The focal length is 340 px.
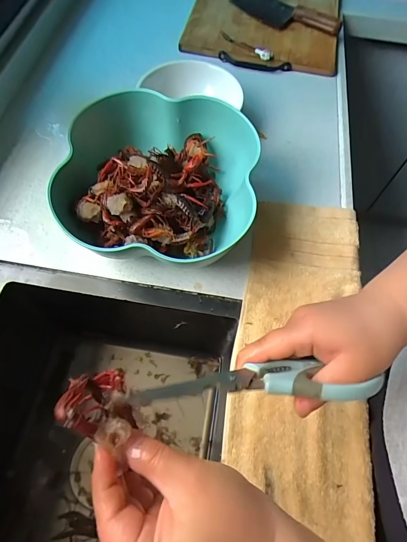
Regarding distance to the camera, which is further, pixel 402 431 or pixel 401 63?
pixel 401 63

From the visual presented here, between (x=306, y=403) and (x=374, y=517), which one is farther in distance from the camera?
(x=374, y=517)

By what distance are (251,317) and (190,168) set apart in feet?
0.681

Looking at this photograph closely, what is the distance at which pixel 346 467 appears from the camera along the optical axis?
0.353 metres

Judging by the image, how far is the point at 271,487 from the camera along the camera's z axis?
34.3 cm

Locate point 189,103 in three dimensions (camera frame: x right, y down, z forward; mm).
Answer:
(-18, -219, 446)

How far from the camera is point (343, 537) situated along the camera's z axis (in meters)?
0.326

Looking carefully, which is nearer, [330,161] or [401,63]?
[330,161]

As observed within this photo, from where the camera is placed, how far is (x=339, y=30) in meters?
0.683

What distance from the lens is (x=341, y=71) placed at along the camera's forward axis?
0.659m

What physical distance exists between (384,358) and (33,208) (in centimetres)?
47.1

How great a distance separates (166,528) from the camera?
173mm

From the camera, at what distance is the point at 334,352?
0.790 feet

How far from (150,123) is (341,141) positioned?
1.049ft

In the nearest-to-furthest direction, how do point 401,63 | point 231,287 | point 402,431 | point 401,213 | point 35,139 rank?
point 402,431, point 231,287, point 35,139, point 401,63, point 401,213

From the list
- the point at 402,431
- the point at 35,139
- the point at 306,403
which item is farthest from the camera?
the point at 35,139

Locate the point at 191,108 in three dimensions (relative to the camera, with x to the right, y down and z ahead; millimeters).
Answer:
(-16, -214, 450)

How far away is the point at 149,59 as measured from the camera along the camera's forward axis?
2.091 feet

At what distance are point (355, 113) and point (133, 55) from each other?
689 mm

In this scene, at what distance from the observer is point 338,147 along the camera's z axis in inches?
22.43

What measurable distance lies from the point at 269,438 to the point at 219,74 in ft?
1.775

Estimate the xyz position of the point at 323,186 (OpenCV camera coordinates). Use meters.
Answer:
(0.190, -0.133, 0.540)

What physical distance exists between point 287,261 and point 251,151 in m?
0.152
